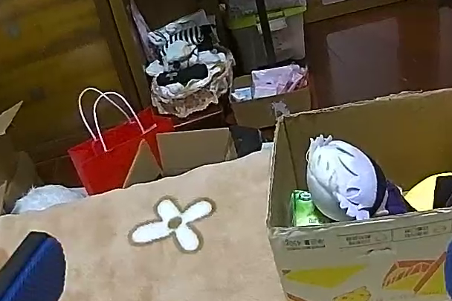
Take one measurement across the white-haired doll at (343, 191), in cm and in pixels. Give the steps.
Physical size ~ 5.2 cm
Endpoints: (320, 212), (376, 163)
Size in pixels = sqrt((376 - 320)**2 + (212 - 163)**2) = 74 px
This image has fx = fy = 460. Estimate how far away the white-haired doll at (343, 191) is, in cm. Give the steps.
Depth = focal length * physical size / size in pixels = 460 * 5.2 / 74 = 32.3 cm
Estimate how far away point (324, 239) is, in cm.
28.1
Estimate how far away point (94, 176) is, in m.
0.915
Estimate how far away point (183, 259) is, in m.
0.424
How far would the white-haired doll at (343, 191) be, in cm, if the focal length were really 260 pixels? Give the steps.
Depth = focal length * physical size / size in pixels = 260 * 5.2 / 74 = 18.3 cm
